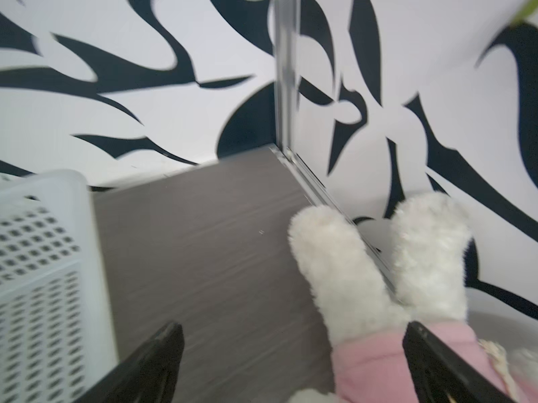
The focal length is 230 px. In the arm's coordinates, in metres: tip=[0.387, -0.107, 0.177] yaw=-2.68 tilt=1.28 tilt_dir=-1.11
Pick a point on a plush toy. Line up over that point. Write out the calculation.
Plush toy: at (342, 279)
Where the gripper would land: (302, 398)
Gap right in the picture ≈ 0.035 m
Gap up in the picture ≈ 0.066 m
Picture right, in the arm's axes = (cos(yaw), sin(yaw)) = (cos(-2.68), sin(-2.68)) = (-0.895, -0.445)
Picture up, in the arm's axes = (-sin(yaw), cos(yaw)) = (0.445, -0.895)
Move = gap right × picture right + gap up × picture up = 0.035 × (-0.895, -0.445) + 0.066 × (0.445, -0.895) = (-0.002, -0.075) m
Goal = tip + move = (0.387, -0.107) + (-0.002, -0.075) = (0.385, -0.182) m
Length of the move = √((-0.002)² + (-0.075)²) = 0.075 m
Lined up before moving (within 0.02 m)? 0.075 ≥ 0.02, so no
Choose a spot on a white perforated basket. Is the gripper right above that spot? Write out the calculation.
White perforated basket: at (34, 265)
Where the gripper would land: (302, 398)
Gap right in the picture ≈ -0.301 m
Gap up in the picture ≈ 0.104 m
Picture right, in the arm's axes = (cos(yaw), sin(yaw)) = (cos(-2.68), sin(-2.68)) = (-0.895, -0.445)
Picture up, in the arm's axes = (-sin(yaw), cos(yaw)) = (0.445, -0.895)
Move = gap right × picture right + gap up × picture up = -0.301 × (-0.895, -0.445) + 0.104 × (0.445, -0.895) = (0.316, 0.041) m
Goal = tip + move = (0.387, -0.107) + (0.316, 0.041) = (0.703, -0.066) m
Length of the move = √(0.316² + 0.041²) = 0.319 m
Lined up (within 0.02 m)? 0.319 ≥ 0.02, so no
